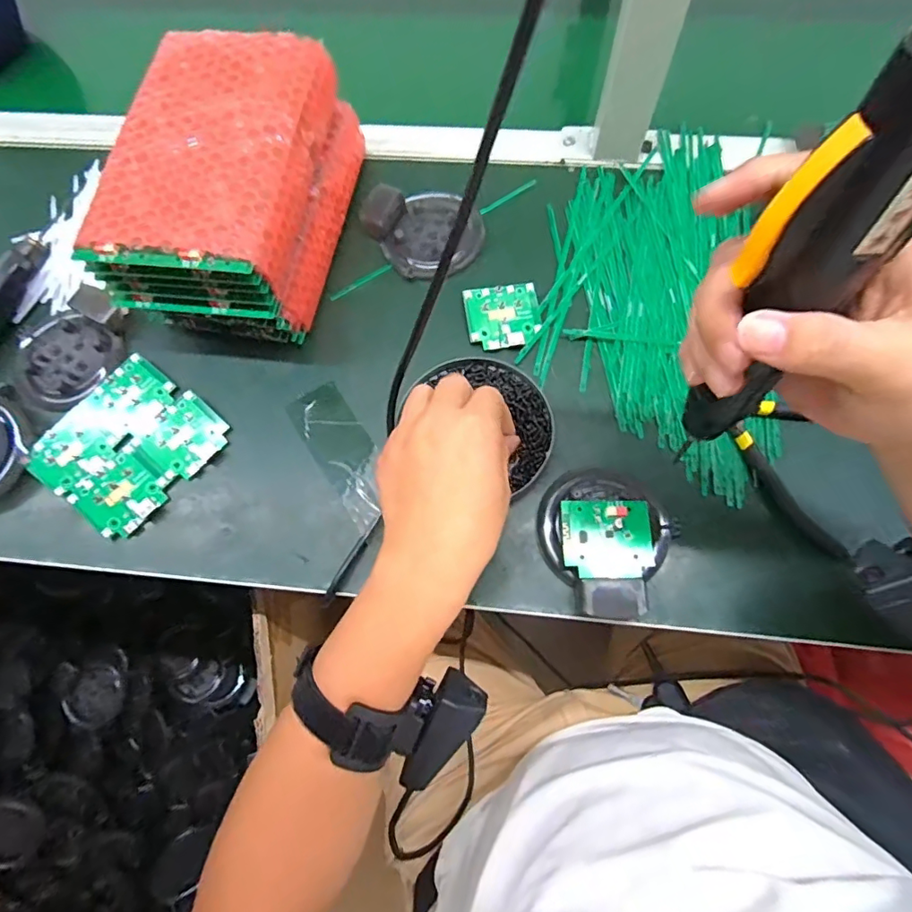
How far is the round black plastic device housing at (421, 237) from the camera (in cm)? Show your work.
Edges: (361, 227), (484, 227)
Real size: about 10.7 cm
Apparent size = 484 - 361 = 123 px
Focal length: about 520 px
Depth = focal length * real size / apparent size = 520 * 10.7 / 123 = 45.2 cm
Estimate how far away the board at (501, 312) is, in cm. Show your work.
Edges: (466, 321), (539, 312)
Real size: about 6.0 cm
Apparent size = sqrt((539 - 466)^2 + (321 - 312)^2) = 74 px
Depth = focal length * real size / apparent size = 520 * 6.0 / 74 = 42.2 cm
